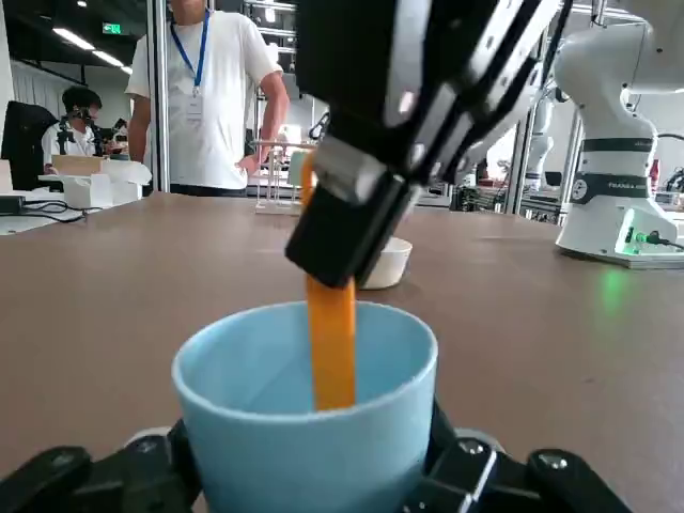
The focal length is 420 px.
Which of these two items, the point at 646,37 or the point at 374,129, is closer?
the point at 374,129

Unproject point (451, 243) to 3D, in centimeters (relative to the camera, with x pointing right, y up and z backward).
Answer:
(20.5, 3.7, -79.2)

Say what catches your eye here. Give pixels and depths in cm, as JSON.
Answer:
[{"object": "blue cup", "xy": [305, 428], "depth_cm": 8.3}, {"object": "orange brush", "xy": [330, 342], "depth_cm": 13.2}, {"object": "person", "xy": [208, 96], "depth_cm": 146.3}]

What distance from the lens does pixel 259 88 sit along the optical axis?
1.61 meters

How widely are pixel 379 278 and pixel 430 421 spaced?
0.34 metres

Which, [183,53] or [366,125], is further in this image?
[183,53]

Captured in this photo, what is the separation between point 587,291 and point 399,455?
1.706 ft

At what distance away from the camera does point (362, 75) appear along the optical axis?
9.5 centimetres

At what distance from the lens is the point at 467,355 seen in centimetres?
31.9

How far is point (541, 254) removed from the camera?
2.437ft

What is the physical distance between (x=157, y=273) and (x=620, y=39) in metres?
0.76

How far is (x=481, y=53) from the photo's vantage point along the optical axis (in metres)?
0.11

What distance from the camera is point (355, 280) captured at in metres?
0.13

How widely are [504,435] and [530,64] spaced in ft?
0.60

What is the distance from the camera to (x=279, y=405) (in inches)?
5.70

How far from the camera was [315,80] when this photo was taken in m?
0.10

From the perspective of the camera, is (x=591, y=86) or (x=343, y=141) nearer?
(x=343, y=141)

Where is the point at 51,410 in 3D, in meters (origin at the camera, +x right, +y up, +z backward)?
(-0.155, -0.079, -0.218)
